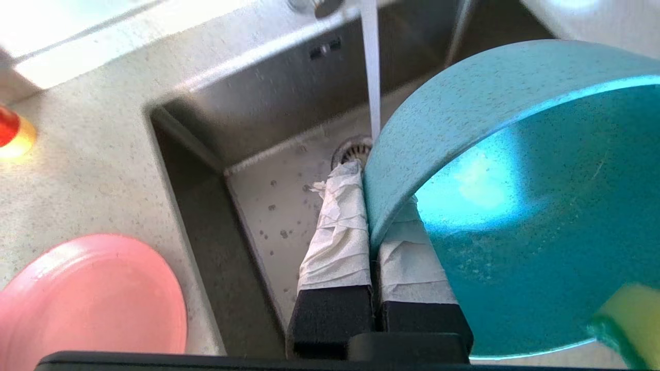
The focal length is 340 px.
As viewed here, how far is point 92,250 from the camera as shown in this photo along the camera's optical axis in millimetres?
345

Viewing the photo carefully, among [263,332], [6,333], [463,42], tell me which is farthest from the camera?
[463,42]

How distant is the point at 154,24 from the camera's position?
1.485 ft

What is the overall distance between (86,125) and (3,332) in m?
0.248

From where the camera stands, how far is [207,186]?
0.518 metres

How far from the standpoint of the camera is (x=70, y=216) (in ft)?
1.255

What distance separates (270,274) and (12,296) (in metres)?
0.320

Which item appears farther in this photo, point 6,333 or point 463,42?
point 463,42

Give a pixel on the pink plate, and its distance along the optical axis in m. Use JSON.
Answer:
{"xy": [87, 299], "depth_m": 0.336}

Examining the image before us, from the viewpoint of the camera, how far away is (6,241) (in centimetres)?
37.5

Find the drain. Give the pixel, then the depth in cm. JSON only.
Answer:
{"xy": [353, 149], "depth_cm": 62.2}

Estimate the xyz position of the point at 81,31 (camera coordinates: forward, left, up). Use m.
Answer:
(0.427, 0.324, 0.207)

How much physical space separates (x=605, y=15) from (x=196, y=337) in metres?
0.628

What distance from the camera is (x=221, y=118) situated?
516 mm

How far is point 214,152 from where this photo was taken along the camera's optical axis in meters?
0.573

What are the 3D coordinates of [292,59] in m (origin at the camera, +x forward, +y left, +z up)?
(0.482, 0.057, 0.191)

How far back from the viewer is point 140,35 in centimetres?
45.6

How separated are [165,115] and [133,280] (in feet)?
0.754

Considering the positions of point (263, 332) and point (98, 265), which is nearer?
point (98, 265)
